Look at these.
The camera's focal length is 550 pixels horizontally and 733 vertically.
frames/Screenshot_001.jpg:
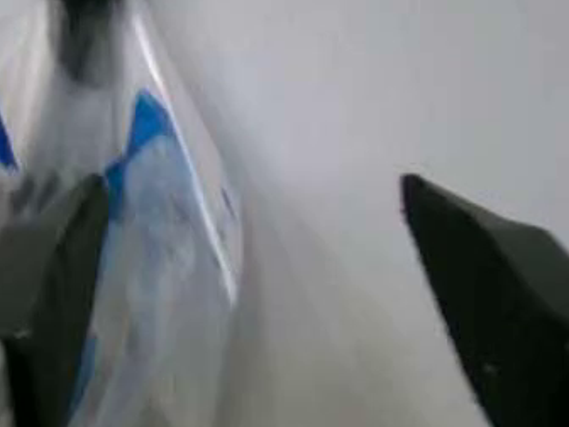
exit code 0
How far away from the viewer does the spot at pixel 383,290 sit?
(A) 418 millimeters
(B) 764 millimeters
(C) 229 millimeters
A
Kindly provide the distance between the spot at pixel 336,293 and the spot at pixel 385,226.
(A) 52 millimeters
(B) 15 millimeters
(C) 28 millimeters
A
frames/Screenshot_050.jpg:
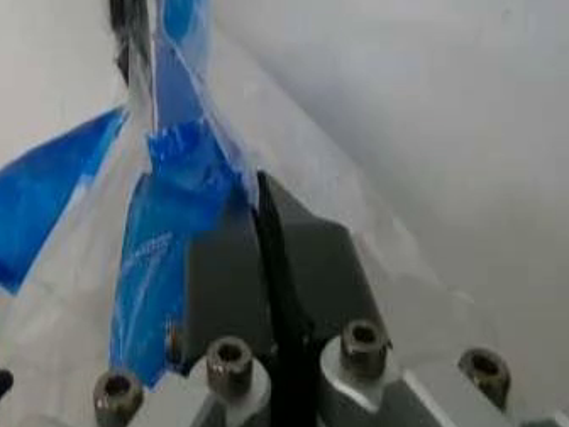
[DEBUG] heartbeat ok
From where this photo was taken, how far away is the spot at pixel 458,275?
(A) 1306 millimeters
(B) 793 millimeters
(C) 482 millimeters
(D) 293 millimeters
C
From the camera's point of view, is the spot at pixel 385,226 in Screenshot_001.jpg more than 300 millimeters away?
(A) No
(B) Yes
B
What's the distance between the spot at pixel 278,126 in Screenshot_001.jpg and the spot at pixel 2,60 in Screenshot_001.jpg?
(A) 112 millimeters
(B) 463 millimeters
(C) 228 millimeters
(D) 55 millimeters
C
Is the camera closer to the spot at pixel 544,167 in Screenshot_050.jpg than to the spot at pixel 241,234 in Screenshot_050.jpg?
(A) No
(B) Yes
A
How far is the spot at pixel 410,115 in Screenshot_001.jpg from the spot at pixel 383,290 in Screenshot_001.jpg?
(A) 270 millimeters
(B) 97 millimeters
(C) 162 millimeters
B
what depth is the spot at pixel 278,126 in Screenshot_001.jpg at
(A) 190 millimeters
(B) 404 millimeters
B
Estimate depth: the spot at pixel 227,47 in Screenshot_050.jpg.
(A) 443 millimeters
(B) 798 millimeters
A
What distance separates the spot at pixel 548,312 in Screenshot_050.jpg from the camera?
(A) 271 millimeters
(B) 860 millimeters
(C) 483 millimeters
C
